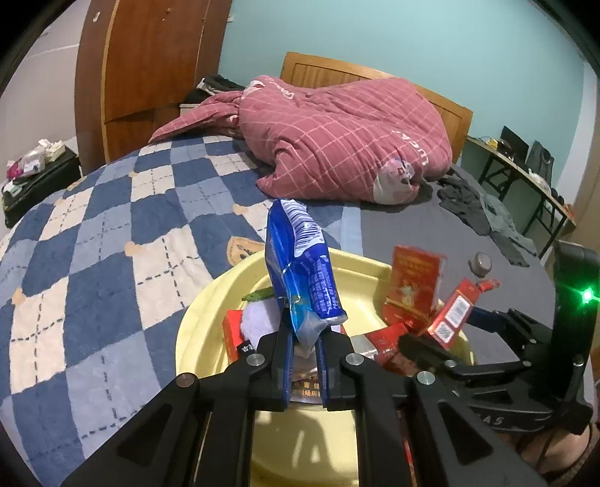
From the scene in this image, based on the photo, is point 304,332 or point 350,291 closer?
point 304,332

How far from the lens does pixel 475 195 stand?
0.671m

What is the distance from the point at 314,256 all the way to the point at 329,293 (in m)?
0.018

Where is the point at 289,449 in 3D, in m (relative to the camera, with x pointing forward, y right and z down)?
(0.161, -0.016, 0.182)

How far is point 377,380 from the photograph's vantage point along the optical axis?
0.217ft

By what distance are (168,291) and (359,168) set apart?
1.299 ft

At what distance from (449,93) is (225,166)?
5.911 ft

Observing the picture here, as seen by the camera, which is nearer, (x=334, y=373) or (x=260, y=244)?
(x=334, y=373)

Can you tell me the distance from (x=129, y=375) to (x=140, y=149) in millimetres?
674

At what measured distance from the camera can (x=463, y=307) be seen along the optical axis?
176mm

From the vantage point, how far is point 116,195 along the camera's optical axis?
358mm

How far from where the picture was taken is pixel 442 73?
1.168 metres

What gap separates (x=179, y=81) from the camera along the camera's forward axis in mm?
1027

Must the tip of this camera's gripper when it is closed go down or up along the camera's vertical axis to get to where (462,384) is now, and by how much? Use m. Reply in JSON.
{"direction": "down", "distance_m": 0.041}

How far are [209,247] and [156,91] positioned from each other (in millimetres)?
1343

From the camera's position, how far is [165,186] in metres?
0.418

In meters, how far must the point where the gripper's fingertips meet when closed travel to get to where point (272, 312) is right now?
0.054

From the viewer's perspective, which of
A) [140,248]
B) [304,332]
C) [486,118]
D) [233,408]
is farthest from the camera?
[486,118]

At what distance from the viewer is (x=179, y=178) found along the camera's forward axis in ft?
1.487

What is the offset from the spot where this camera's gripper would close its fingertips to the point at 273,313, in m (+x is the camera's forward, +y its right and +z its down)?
(0.045, -0.025, 0.011)

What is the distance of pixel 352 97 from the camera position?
613mm

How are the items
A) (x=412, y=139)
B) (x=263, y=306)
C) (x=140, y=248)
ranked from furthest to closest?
(x=412, y=139)
(x=140, y=248)
(x=263, y=306)

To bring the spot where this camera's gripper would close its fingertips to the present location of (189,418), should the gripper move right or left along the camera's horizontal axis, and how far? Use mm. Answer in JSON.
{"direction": "left", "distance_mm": 34}

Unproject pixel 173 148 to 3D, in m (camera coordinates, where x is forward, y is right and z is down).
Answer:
(0.577, -0.405, -0.318)

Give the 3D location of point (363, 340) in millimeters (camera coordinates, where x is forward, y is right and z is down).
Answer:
(227, 58, 90)

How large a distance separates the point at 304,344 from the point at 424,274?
174 mm
